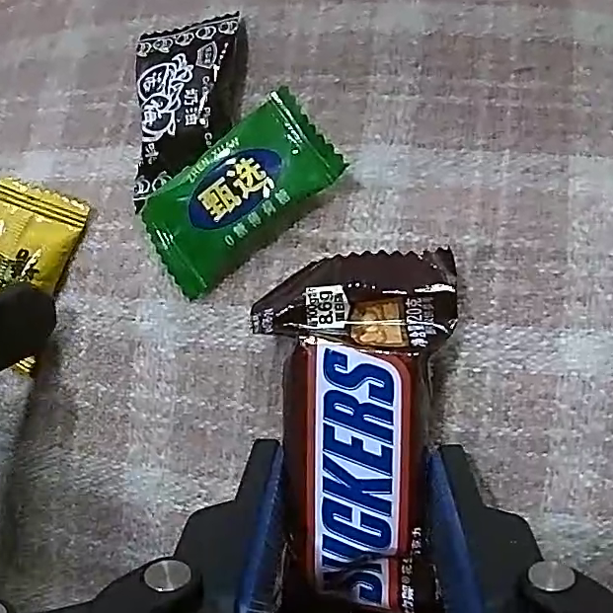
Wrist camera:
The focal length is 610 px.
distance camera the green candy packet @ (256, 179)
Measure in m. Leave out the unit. 0.128
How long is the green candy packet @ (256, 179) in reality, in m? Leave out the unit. 0.045
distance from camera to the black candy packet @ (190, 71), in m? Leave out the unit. 0.135
